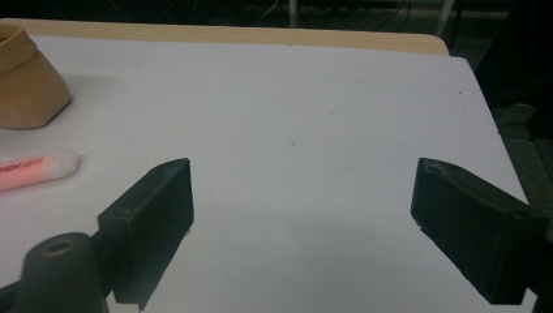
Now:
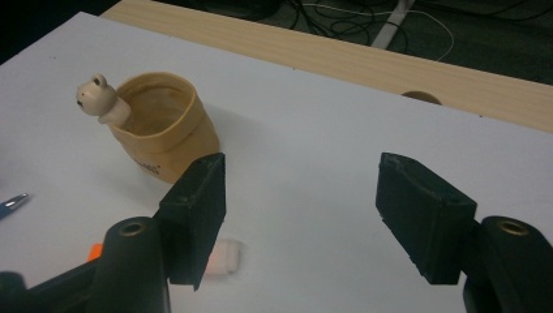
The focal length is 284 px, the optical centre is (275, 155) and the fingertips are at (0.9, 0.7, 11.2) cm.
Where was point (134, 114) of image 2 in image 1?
out of view
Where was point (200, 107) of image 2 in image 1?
[29, 42]
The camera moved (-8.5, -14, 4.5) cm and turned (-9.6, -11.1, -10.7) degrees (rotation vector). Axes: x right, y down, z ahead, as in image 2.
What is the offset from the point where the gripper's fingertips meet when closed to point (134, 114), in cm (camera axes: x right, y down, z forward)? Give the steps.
Same point in image 1: out of view, so can't triangulate
Depth by eye ≈ 24.2 cm
Right of the camera = (x - centre x) * depth / focal length = (134 - 275) * 24.2 / 284 = -12.0 cm
Down from the camera = (y - centre y) * depth / focal length = (114 - 155) * 24.2 / 284 = -3.5 cm
Offset = (right, down, depth) - fingertips = (-12.0, -3.5, 24.2) - (0.9, 0.7, 11.2) = (-12.9, -4.2, 13.0) cm
Between the fingers? no
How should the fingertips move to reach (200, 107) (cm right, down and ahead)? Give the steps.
Same point in image 1: (29, 42)
Lens distortion: small
Without the rotation = (29, 42) rotated by (9.6, 11.1, 10.7) degrees = (122, -36)
Parallax in y = -36 - 107 = -143 px
Pixels from centre = -36 - 155 = -191 px
Depth = (focal length * move down - pixels from centre * move ahead) / parallax = (284 * (-14) - (-191) * 4.5) / (-143) = (-3976 - (-859.5)) / (-143) = -3116.5 / (-143) = 21.8 cm
Right of the camera = (x - centre x) * depth / focal length = (200 - 275) * 21.8 / 284 = -5.8 cm
Down from the camera = (y - centre y) * depth / focal length = (107 - 155) * 21.8 / 284 = -3.7 cm
Offset = (right, down, depth) - fingertips = (-5.8, -3.7, 21.8) - (0.9, 0.7, 11.2) = (-6.7, -4.4, 10.6) cm
Between the fingers? no
